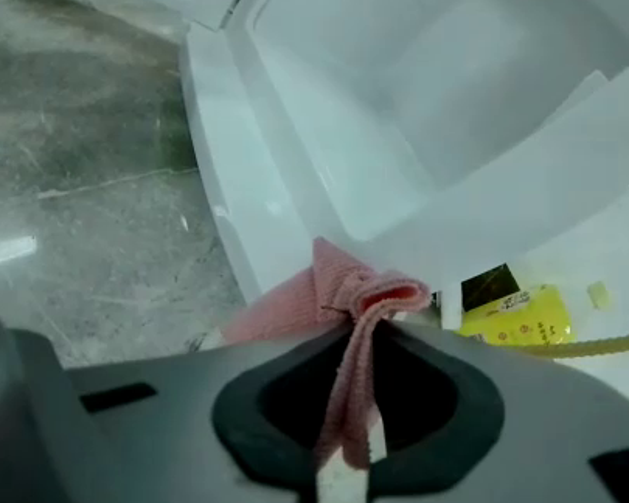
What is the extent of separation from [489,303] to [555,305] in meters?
0.087

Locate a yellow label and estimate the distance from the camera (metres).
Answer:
[516, 317], 0.206 metres

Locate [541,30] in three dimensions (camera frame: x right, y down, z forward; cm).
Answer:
(20.7, -20.8, 9.2)

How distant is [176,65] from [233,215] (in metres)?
0.211

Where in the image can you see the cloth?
[348,300]

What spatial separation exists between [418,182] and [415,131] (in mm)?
65

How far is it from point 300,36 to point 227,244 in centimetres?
21.4

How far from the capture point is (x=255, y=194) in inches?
5.53

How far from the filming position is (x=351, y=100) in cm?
22.2

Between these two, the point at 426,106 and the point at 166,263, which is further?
the point at 426,106

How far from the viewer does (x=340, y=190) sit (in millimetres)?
147

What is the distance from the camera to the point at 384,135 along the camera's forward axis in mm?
229

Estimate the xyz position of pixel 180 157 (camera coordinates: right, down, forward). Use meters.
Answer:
(-0.111, -0.070, 0.174)

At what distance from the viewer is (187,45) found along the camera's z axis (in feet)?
0.477

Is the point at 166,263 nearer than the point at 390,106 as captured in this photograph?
Yes

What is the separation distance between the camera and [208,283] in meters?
0.159

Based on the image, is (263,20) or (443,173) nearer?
(263,20)

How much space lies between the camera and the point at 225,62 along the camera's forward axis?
163 millimetres

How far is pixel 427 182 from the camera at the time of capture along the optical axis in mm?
226
